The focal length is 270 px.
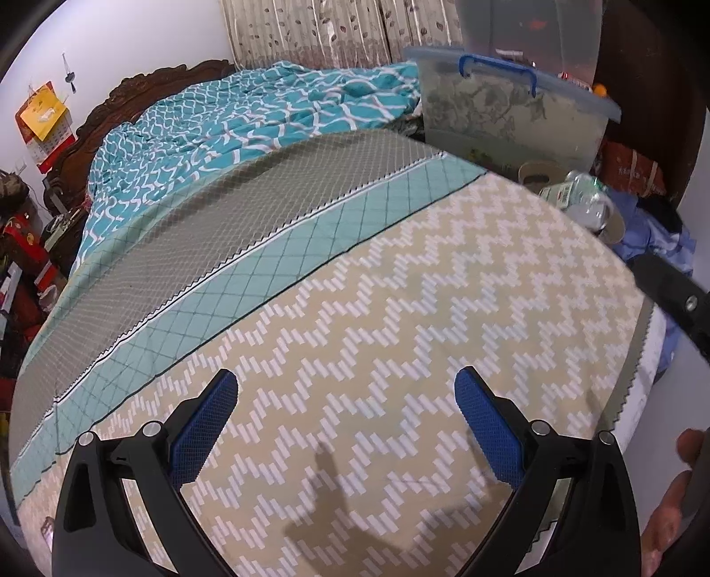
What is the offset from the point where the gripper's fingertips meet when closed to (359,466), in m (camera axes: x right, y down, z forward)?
(0.007, 0.074, 0.023)

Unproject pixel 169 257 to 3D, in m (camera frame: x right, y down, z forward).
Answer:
(-0.259, -0.059, 0.330)

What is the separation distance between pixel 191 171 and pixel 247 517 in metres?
0.64

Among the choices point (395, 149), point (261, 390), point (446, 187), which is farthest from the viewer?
point (395, 149)

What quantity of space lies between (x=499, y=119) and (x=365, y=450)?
0.59m

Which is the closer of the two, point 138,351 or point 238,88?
point 138,351

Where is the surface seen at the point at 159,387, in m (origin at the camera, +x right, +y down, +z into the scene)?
(-0.179, 0.084, 0.203)

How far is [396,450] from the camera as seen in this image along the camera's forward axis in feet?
0.52

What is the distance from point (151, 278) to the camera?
0.31m

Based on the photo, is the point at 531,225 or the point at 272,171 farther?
the point at 272,171

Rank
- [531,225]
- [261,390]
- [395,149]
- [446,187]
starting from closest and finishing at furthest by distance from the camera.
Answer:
[261,390] → [531,225] → [446,187] → [395,149]

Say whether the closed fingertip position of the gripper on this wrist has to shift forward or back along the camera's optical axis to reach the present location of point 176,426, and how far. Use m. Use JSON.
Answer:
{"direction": "back", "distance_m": 0.064}

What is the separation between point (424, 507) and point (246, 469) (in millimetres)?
124

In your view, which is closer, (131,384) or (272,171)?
(131,384)

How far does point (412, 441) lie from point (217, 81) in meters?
2.30

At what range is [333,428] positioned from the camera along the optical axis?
0.17 metres

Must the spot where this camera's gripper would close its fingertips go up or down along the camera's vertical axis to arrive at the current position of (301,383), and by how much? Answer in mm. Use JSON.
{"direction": "down", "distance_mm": 28}

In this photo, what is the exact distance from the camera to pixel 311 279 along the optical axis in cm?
25.5

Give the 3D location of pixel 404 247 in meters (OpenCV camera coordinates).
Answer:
(0.056, -0.051, 0.264)

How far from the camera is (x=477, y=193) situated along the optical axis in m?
0.31

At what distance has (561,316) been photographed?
190 mm

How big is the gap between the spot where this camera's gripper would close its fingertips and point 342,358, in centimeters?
7.3

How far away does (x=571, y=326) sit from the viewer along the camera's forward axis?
18.3cm

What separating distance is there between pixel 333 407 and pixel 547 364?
0.17 meters

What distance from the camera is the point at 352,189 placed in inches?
13.66

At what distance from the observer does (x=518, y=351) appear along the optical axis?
18.2cm

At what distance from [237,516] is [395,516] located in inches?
4.31
